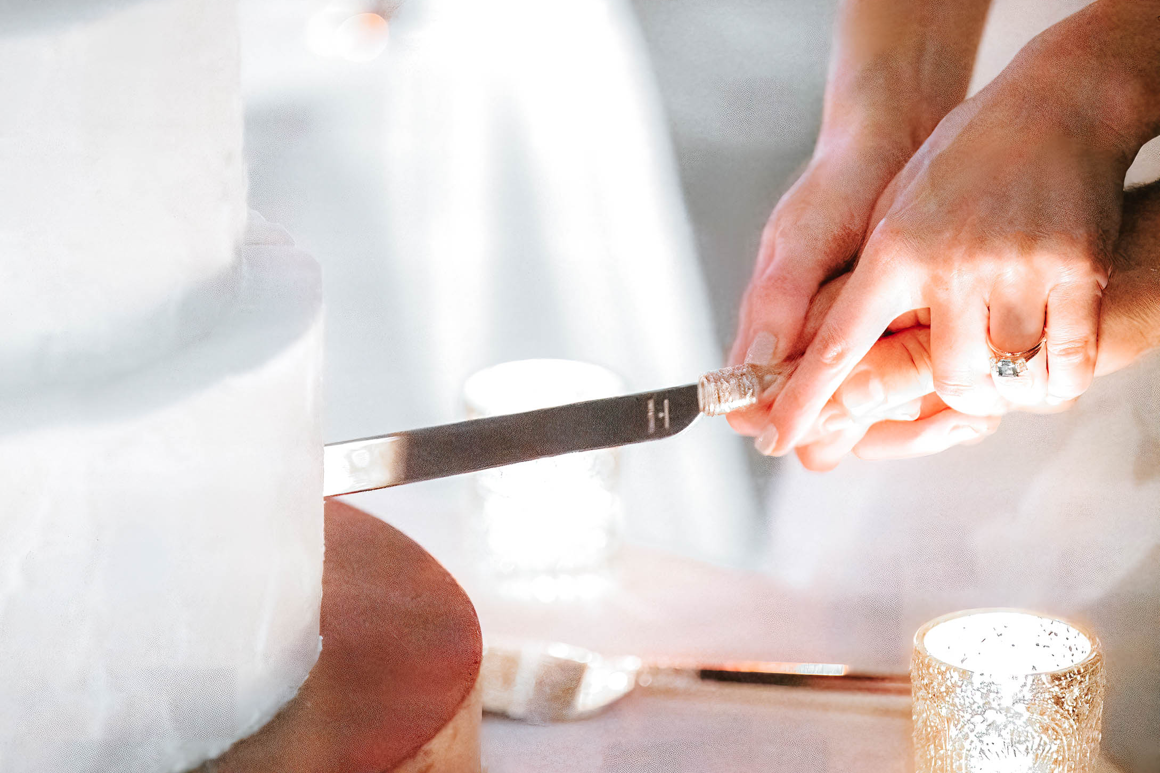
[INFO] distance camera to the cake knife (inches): 30.7
